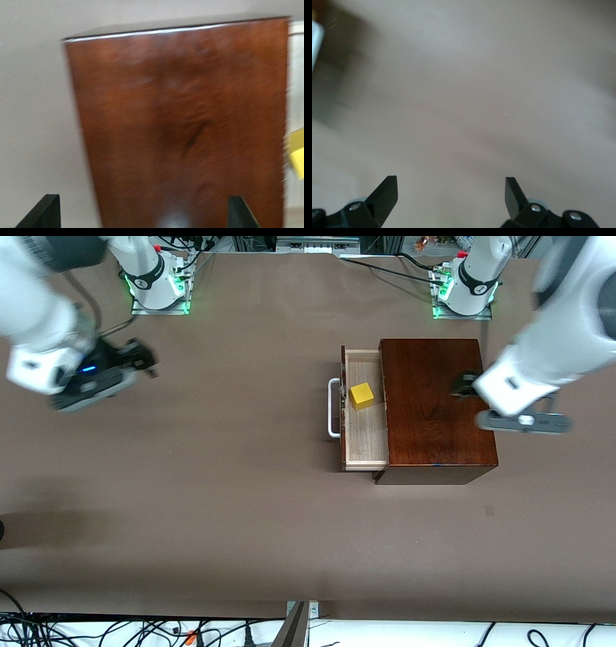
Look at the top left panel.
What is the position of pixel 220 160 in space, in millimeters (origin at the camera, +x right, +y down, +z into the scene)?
(87, 59, 363)

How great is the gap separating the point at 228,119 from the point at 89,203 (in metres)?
0.433

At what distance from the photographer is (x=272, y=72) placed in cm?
31.9

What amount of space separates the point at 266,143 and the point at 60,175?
0.451m

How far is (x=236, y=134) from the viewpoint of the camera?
1.144ft

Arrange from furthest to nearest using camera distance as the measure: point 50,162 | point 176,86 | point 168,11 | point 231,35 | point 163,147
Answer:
1. point 50,162
2. point 168,11
3. point 163,147
4. point 176,86
5. point 231,35

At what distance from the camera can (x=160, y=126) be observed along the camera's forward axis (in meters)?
0.351

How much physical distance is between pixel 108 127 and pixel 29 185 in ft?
1.271

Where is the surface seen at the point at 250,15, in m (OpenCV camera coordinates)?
(0.176, -0.176, 0.488)

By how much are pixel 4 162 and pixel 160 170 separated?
0.414 m

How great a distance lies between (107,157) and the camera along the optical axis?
1.215 feet

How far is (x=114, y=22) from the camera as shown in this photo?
1.677 ft

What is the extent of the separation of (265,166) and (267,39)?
0.530ft

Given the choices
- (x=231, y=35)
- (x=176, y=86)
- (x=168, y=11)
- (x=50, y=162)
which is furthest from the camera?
(x=50, y=162)

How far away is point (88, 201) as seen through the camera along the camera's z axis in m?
0.652

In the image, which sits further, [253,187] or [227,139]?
[253,187]

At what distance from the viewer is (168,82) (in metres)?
0.331

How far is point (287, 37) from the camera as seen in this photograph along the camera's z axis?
1.000ft

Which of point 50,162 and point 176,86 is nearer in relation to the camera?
point 176,86

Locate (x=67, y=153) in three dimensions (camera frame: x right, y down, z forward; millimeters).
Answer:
(-178, 83, 612)

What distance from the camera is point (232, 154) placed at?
35.9 cm

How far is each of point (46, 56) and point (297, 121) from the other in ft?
1.523

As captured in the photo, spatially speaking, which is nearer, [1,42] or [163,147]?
[163,147]
